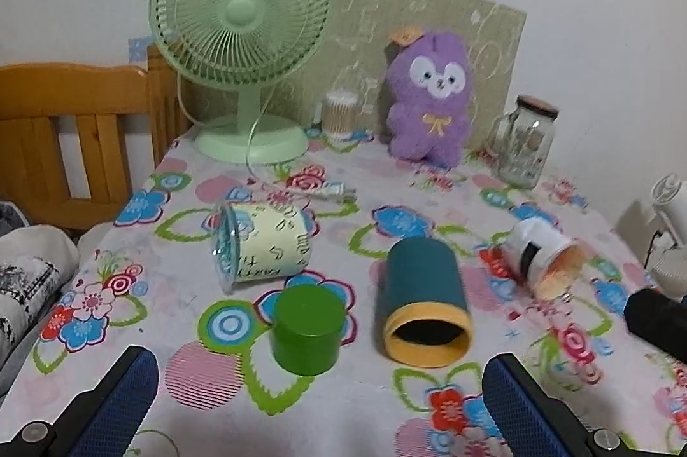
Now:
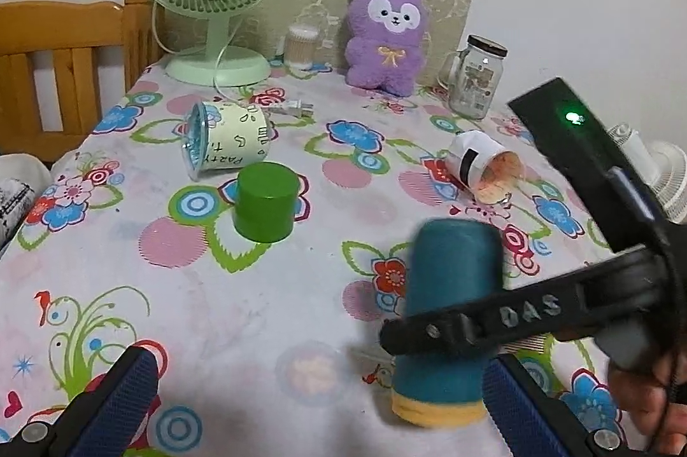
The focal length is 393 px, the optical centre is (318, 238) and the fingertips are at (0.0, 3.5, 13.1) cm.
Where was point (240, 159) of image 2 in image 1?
[277, 270]
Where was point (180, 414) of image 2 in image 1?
out of view
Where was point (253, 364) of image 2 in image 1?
out of view
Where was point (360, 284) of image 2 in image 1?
[413, 423]
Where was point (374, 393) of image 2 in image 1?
out of view
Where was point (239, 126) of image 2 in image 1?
[275, 236]
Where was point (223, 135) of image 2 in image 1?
[257, 247]
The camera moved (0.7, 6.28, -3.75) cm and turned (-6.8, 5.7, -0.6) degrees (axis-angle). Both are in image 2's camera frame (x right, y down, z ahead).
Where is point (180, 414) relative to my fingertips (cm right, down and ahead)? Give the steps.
In image 1: out of view, so can't triangulate
Depth by eye ≈ 19.9 cm
Right of the camera ≈ -7.9 cm
Down from the camera ≈ 10.1 cm
From the fingertips = (right, down, depth) - fingertips = (-7.9, 10.1, 19.9) - (0.0, 3.5, 13.1) = (-7.9, 6.6, 6.8) cm
Between the fingers? no
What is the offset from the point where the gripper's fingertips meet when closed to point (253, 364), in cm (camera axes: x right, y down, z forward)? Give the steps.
In image 1: out of view, so can't triangulate
Depth by eye ≈ 23.4 cm
Right of the camera ≈ -4.0 cm
Down from the camera ≈ 7.9 cm
From the fingertips = (right, down, depth) - fingertips = (-4.0, 7.9, 23.4) - (0.0, 3.5, 13.1) = (-4.0, 4.4, 10.3) cm
Between the fingers? no
